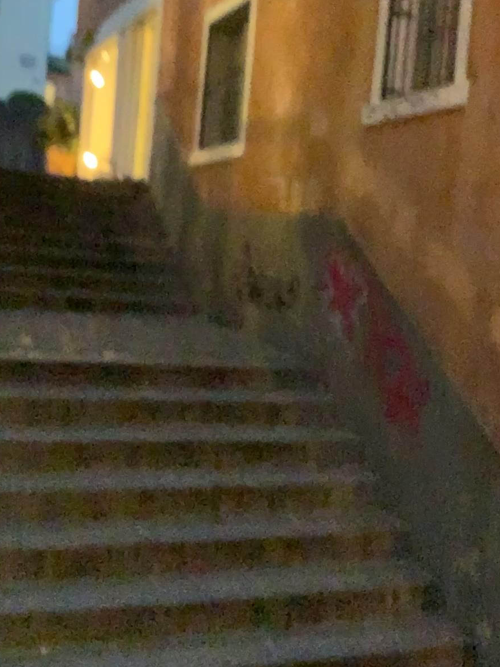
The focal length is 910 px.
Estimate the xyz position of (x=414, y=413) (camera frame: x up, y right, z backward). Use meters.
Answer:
(-0.43, 0.88, -4.91)

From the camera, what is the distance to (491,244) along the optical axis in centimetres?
436

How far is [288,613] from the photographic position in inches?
169

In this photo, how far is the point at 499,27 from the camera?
14.2ft

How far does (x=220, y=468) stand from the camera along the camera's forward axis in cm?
490

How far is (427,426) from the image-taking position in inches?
188

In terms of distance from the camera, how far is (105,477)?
15.1 feet

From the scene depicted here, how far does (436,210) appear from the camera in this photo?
4.81m

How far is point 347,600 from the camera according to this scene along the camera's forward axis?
14.5 ft

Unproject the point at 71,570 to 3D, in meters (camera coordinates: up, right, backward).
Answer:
(-1.04, -0.78, -4.17)

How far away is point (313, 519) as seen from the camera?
4.80 metres
